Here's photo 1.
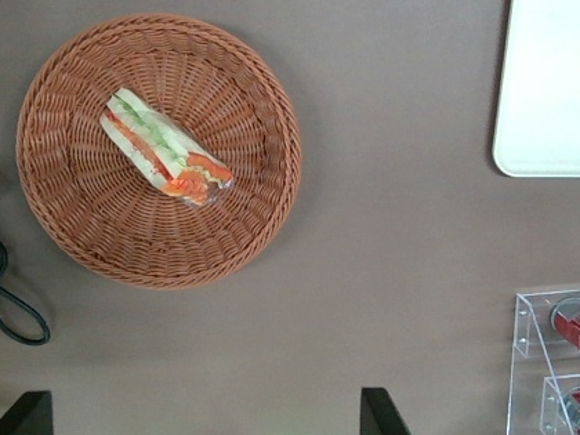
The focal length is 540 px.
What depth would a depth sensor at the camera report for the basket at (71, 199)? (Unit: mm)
582 mm

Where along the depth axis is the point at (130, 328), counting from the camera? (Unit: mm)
658 mm

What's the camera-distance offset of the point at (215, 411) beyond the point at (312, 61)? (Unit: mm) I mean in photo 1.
109 mm

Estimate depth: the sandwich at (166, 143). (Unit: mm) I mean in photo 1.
539 mm

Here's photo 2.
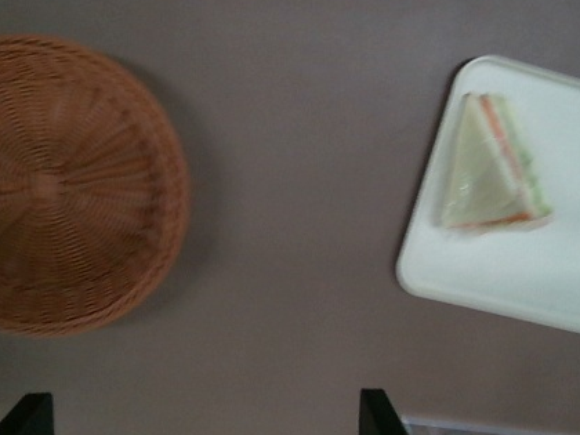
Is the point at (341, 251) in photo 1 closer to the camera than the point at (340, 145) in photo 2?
No

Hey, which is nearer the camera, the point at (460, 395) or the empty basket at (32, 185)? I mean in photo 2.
The empty basket at (32, 185)

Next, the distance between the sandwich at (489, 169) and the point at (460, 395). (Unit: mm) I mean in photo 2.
265 mm

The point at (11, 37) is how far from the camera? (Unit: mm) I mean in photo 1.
556 mm

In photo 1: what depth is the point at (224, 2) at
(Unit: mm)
566 mm

